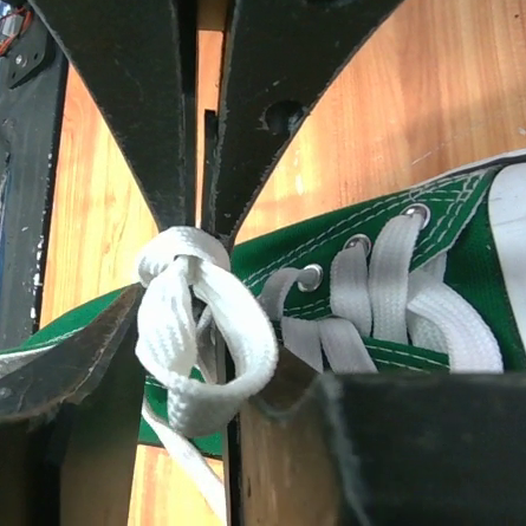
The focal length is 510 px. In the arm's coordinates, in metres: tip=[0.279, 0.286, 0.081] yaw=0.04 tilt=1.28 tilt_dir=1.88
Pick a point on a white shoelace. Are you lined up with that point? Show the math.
White shoelace: pixel (388, 294)
Where the gripper would land if it went straight down: (307, 324)
Gap right in the image ≈ 0.054 m
Gap up in the image ≈ -0.003 m
Image right, in the arm's axes = (cos(yaw), sin(yaw)) = (cos(0.04), sin(0.04)) = (0.999, 0.040)
Image up, in the arm's axes = (-sin(yaw), cos(yaw)) = (-0.040, 0.999)
Move = gap right × image right + gap up × image up = 0.054 × (0.999, 0.040) + (-0.003) × (-0.040, 0.999) = (0.054, -0.001) m
Target = tip + move = (0.279, 0.286) + (0.054, -0.001) = (0.333, 0.285) m
Distance to move = √(0.054² + (-0.001)²) = 0.054 m
Lined up (within 0.02 m)? 0.054 ≥ 0.02, so no
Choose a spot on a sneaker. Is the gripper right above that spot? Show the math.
Sneaker: pixel (520, 266)
Where the gripper would land if it went straight down: (307, 324)
Gap right in the image ≈ 0.083 m
Gap up in the image ≈ 0.000 m
Image right, in the arm's axes = (cos(yaw), sin(yaw)) = (cos(0.04), sin(0.04)) = (0.999, 0.040)
Image up, in the arm's axes = (-sin(yaw), cos(yaw)) = (-0.040, 0.999)
Move = gap right × image right + gap up × image up = 0.083 × (0.999, 0.040) + 0.000 × (-0.040, 0.999) = (0.083, 0.003) m
Target = tip + move = (0.279, 0.286) + (0.083, 0.003) = (0.362, 0.289) m
Distance to move = √(0.083² + 0.003²) = 0.083 m
Lined up (within 0.02 m)? 0.083 ≥ 0.02, so no
